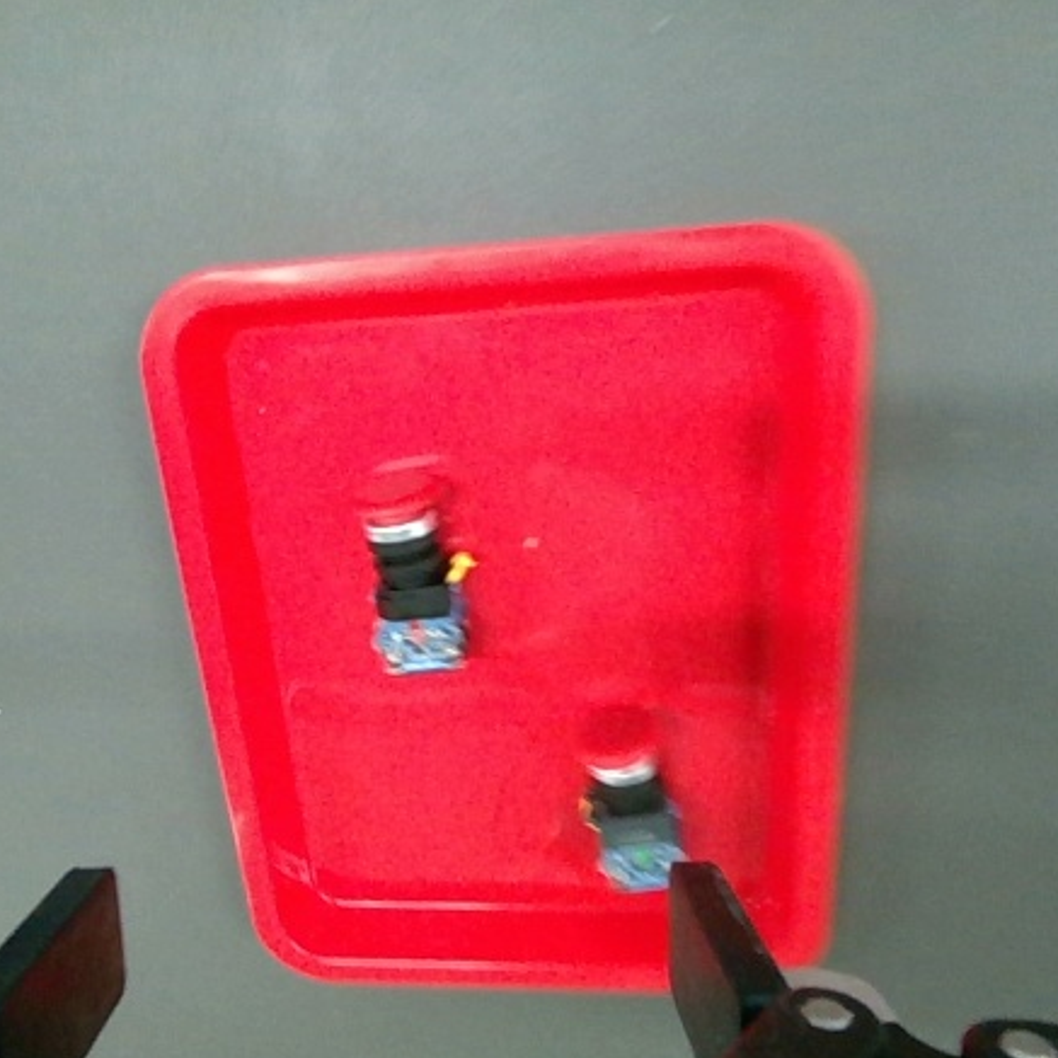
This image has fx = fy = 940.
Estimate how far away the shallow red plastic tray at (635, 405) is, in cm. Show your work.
Real size ≈ 26.4 cm
Edge pixels: (199, 647), (850, 593)
Size in pixels = √((850 − 199)² + (647 − 593)²) = 653 px
Depth = focal length × real size / size in pixels = 940 × 26.4 / 653 = 38.0 cm
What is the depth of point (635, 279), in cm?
33.4
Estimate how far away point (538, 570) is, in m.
0.393
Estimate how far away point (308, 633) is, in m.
0.417
